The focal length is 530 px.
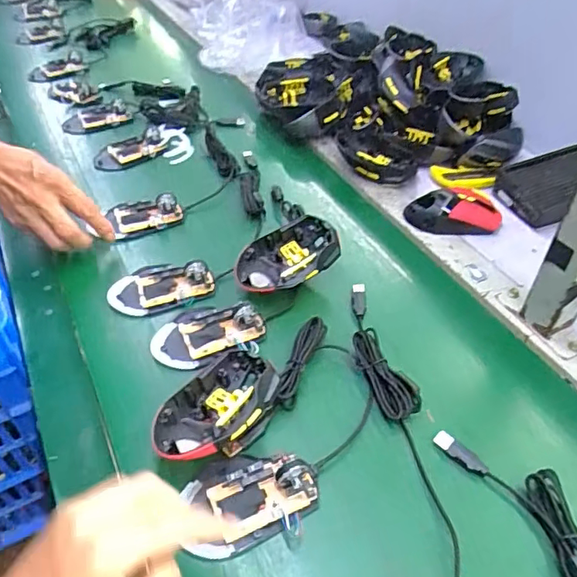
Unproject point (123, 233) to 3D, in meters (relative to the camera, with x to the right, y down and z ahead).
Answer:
(-0.202, -0.067, 0.645)

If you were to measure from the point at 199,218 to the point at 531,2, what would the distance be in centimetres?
125.6

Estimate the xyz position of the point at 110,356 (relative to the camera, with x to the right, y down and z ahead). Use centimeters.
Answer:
(-17.5, 6.7, 52.0)

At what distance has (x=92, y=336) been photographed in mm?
536

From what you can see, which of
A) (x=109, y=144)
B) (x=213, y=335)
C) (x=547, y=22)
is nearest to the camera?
(x=213, y=335)

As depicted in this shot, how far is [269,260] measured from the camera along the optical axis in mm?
592

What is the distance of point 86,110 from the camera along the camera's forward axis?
0.87m

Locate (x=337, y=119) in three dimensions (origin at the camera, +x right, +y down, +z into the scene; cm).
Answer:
(7.5, -25.9, 80.8)

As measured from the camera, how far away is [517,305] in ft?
1.84

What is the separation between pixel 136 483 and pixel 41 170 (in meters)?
0.38

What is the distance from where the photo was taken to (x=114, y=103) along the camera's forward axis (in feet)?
2.79

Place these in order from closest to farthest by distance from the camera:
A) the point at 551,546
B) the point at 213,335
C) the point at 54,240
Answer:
the point at 551,546 < the point at 213,335 < the point at 54,240

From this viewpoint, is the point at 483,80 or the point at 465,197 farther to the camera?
the point at 483,80

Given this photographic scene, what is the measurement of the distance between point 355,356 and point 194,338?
16.0 centimetres

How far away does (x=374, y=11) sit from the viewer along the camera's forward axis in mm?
1401

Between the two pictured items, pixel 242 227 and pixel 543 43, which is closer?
pixel 242 227

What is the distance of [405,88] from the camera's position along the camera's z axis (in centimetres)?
79.2

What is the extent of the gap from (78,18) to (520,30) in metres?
1.15

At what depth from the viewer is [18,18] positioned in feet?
3.94

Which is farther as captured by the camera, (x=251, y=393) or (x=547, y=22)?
(x=547, y=22)

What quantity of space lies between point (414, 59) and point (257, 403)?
643 millimetres

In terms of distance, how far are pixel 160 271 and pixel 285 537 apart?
0.32 meters

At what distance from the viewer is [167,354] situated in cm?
51.6
